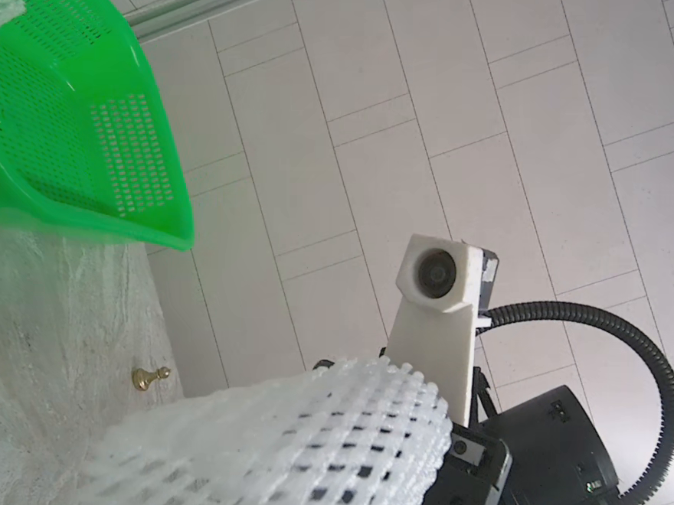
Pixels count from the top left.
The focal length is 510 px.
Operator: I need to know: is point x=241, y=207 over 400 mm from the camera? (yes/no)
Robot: yes
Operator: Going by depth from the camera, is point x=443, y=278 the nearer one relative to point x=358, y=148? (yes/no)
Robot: yes
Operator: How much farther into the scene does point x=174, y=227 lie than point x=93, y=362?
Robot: around 117 mm
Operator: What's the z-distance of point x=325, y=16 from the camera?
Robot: around 767 mm
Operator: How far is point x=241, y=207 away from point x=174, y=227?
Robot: around 175 mm
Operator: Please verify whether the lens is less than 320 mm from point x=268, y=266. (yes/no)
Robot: no
